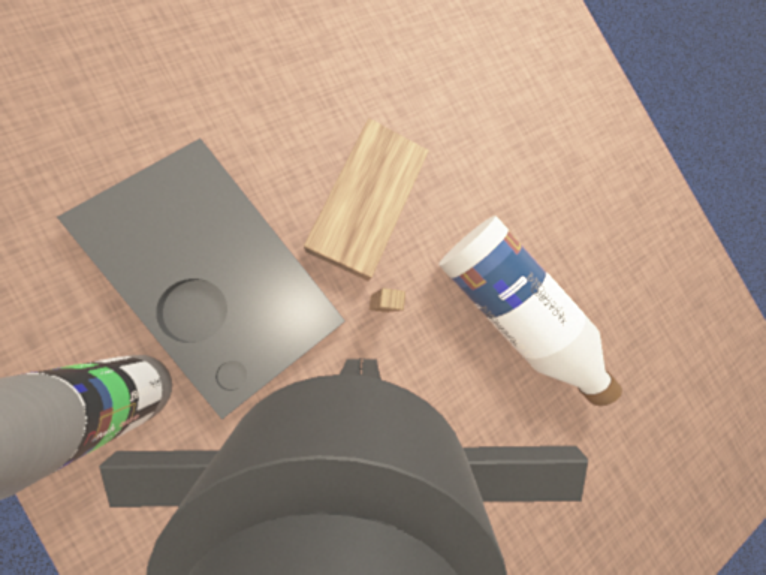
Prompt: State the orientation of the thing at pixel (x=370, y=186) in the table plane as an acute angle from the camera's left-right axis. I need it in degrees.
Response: 66 deg

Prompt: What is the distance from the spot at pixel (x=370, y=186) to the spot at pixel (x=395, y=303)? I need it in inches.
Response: 4 in

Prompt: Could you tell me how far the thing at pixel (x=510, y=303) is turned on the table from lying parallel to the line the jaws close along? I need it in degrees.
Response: 46 deg

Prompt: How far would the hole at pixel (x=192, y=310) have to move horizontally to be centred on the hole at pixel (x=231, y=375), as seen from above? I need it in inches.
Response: 2 in

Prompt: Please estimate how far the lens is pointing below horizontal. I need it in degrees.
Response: 77 deg

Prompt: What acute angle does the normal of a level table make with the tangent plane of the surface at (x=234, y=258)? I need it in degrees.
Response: 90 deg

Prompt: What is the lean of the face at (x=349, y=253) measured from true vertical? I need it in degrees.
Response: 90 deg

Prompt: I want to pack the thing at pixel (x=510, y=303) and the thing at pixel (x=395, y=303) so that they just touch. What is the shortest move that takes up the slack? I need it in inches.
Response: 2 in

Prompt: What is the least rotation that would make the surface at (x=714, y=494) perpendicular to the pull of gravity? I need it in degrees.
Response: 0 deg

